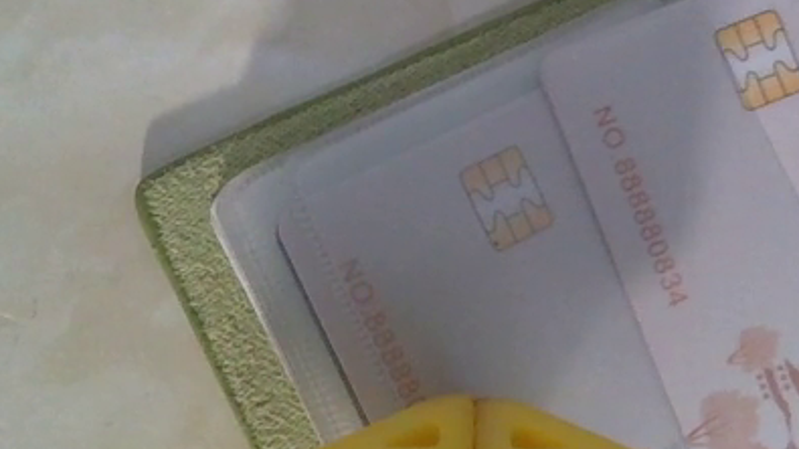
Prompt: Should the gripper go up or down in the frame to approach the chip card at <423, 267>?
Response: up

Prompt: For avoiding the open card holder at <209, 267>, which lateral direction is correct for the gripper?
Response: right

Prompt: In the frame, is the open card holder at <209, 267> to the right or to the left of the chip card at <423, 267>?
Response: left

